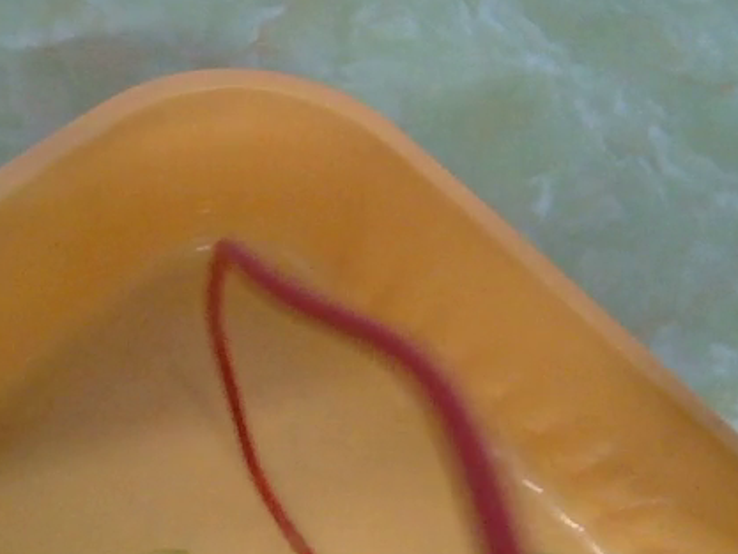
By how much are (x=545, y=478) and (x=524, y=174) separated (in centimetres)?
11.1

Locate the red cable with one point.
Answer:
[476, 494]

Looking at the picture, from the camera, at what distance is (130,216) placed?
0.167m

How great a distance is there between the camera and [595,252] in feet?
0.835

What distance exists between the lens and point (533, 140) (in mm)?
267

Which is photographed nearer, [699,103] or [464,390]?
[464,390]

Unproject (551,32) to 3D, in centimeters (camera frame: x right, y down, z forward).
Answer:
(7.4, -9.9, 29.3)

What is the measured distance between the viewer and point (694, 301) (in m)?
0.258

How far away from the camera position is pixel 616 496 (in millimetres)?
194

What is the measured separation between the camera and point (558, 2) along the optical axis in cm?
30.1

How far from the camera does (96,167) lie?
0.487 ft

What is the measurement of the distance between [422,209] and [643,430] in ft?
0.252

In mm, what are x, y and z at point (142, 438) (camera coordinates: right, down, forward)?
(-60, 43, 180)

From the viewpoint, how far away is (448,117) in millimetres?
260

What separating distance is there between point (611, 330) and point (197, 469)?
0.363 ft

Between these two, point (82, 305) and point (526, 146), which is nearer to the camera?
point (82, 305)

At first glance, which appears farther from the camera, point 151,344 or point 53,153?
point 151,344

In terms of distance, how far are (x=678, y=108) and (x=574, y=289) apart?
171mm
